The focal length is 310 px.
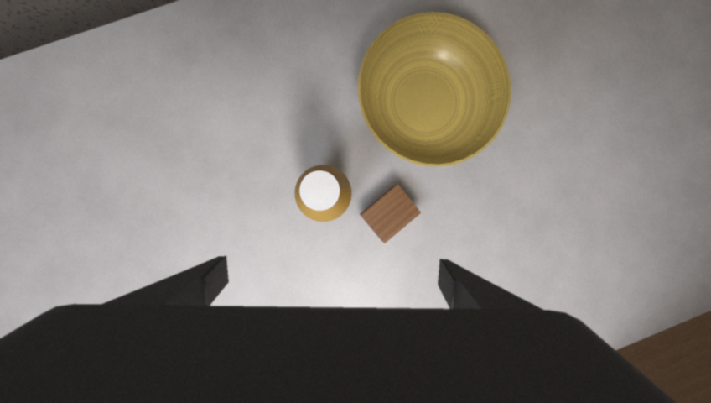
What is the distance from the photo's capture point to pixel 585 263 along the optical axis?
1.335ft

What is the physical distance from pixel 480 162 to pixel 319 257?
0.238 m

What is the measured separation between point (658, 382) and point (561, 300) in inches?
48.91

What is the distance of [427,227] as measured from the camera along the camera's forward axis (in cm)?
39.8

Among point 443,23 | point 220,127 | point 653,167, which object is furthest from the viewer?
point 653,167

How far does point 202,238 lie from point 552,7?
0.541 meters

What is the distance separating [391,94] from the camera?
0.394 m

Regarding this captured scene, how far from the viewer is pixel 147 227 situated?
0.382 metres

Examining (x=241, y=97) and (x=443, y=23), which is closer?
(x=443, y=23)

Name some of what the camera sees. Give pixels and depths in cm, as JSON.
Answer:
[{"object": "bottle", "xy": [323, 193], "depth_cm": 23.6}, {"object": "block", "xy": [390, 213], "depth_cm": 36.3}, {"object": "bowl", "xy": [434, 89], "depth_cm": 39.7}]

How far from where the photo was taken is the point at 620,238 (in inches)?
16.13

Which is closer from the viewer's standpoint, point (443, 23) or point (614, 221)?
point (443, 23)

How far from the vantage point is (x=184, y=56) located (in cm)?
38.7

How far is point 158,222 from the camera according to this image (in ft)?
1.256

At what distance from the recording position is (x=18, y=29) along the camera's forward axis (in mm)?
540

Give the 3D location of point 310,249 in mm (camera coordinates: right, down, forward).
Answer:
(-56, 60, 391)

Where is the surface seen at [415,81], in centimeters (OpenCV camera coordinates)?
(7.6, -15.2, 39.6)

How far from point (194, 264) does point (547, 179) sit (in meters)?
0.462
